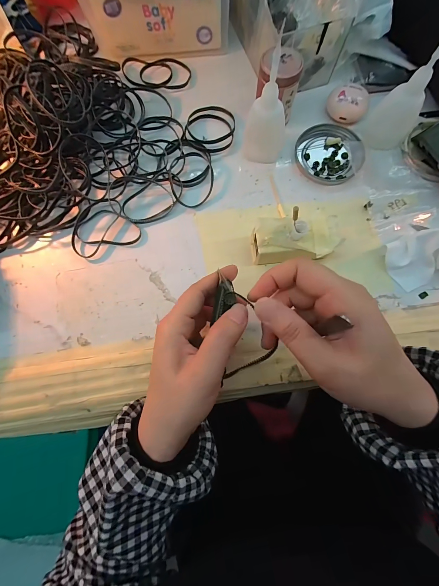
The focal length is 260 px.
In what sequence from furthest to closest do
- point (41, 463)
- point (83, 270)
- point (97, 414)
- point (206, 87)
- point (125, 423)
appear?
point (41, 463), point (206, 87), point (83, 270), point (97, 414), point (125, 423)

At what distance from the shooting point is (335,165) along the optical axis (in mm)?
313

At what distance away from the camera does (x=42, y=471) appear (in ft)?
1.454

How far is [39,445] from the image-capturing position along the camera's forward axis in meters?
0.450

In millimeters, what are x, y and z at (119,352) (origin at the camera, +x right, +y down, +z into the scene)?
(-101, 60, 262)

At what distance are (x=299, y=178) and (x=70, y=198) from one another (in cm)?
26.7

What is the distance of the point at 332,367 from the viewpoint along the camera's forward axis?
158 millimetres

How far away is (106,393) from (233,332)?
15.6cm

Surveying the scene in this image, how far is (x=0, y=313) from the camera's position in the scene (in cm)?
28.2

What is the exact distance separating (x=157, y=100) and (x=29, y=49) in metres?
0.184

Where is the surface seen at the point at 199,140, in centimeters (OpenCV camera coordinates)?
(-2.5, -19.0, 32.6)

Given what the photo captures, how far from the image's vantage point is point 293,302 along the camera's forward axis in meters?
0.193

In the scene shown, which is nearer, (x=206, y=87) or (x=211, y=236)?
(x=211, y=236)

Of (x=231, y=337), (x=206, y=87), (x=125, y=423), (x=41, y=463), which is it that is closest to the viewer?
(x=231, y=337)

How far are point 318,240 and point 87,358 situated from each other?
25.7 centimetres

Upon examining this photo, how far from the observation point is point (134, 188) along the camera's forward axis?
31.4 centimetres

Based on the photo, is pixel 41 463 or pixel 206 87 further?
pixel 41 463

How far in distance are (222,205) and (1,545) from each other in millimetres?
618

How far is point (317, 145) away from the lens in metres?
0.322

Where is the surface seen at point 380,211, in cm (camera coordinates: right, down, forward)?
(17.8, -9.0, 28.9)

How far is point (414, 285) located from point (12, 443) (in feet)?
2.085

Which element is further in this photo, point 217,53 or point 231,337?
point 217,53

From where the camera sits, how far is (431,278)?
0.893 ft
